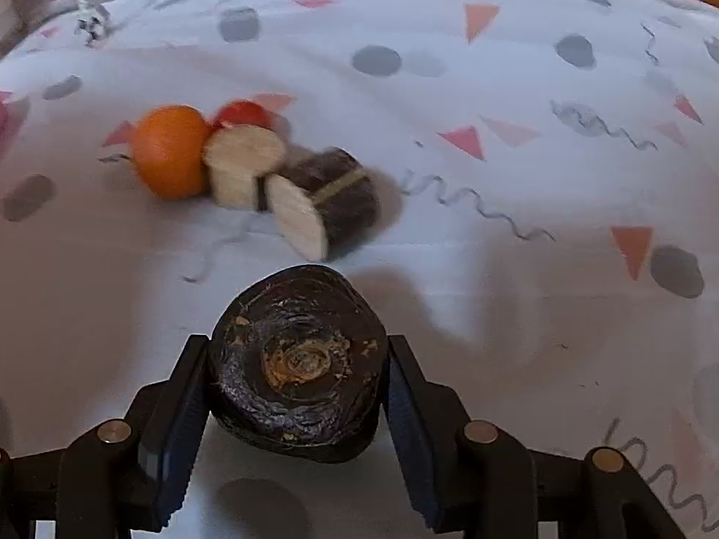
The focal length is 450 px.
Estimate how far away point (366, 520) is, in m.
0.102
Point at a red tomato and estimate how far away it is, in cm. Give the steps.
Position in the image: (238, 113)
Opposite edges: (215, 115), (270, 114)
Span in pixels = sqrt((270 - 215)^2 + (115 - 114)^2) = 55 px
True span ≈ 2.5 cm
Depth = focal length * true span / span in pixels = 450 * 2.5 / 55 = 20.5 cm
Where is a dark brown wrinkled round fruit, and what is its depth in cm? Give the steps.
Position in the image: (299, 347)
Opposite edges: (209, 348), (382, 371)
Span in pixels = sqrt((382 - 209)^2 + (371 - 348)^2) = 175 px
True span ≈ 4.2 cm
Depth = focal length * true span / span in pixels = 450 * 4.2 / 175 = 10.8 cm
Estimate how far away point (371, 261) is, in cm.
16.2
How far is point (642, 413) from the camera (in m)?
0.105
